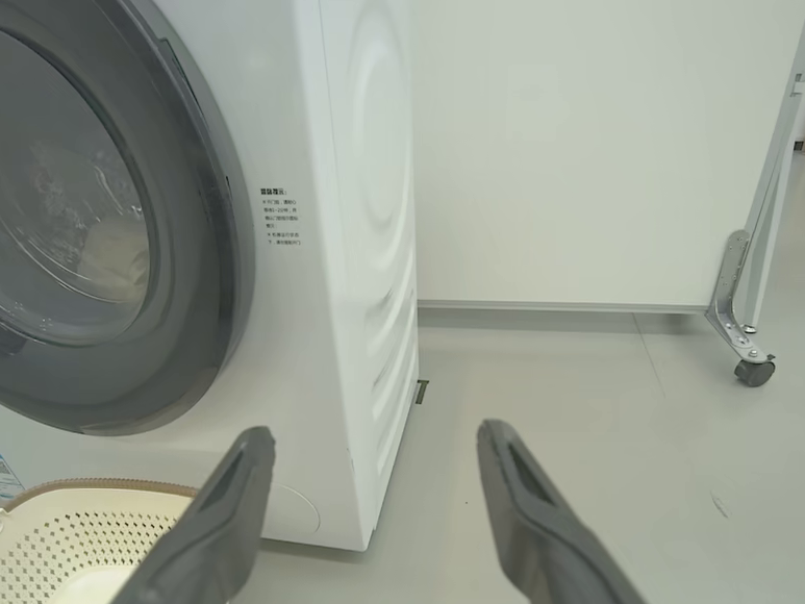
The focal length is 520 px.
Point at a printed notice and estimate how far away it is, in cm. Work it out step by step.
Position in the image: (279, 208)
Edge pixels: (279, 188), (281, 245)
Size in pixels = √((281 - 279)² + (245 - 188)²) = 57 px
Physical size ≈ 4.6 cm
Distance = focal length × physical size / size in pixels = 520 × 4.6 / 57 = 42.0 cm
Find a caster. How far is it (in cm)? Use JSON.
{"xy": [751, 372], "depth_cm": 93.3}
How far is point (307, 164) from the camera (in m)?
0.397
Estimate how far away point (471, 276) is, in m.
1.130
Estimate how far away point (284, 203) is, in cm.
41.8
